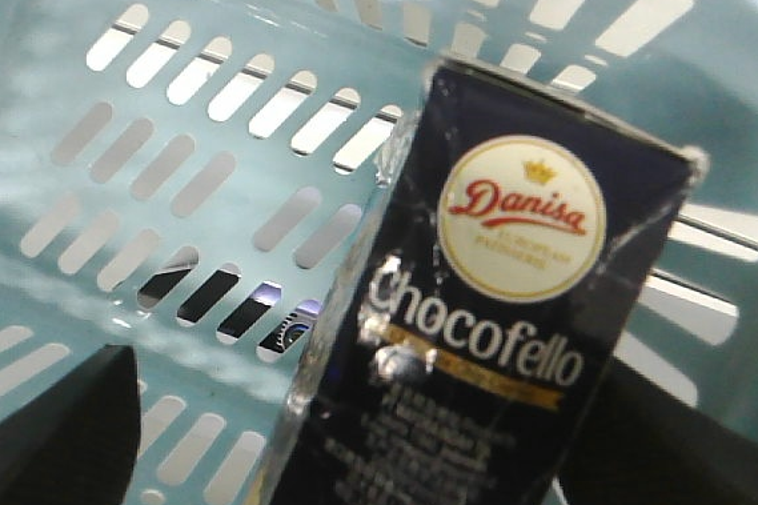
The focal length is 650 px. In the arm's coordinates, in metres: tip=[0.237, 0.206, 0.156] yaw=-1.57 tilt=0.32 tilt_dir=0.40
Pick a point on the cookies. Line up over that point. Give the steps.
Cookies: at (488, 325)
Going straight down, the gripper lands at: (343, 391)
Error right in the picture: about 0.023 m
Error up in the picture: about 0.018 m
Picture right, in the arm's axes = (cos(yaw), sin(yaw)) = (cos(-1.57), sin(-1.57)) = (0.001, -1.000)
Picture up, in the arm's axes = (-sin(yaw), cos(yaw)) = (1.000, 0.001)
Move = error right * picture right + error up * picture up = 0.023 * (0.001, -1.000) + 0.018 * (1.000, 0.001) = (0.018, -0.023) m
Target = tip + move = (0.237, 0.206) + (0.018, -0.023) = (0.255, 0.183) m
Distance to move = sqrt(0.018^2 + (-0.023)^2) = 0.029 m
Lined up already (within 0.02 m)? 0.029 >= 0.02, so no
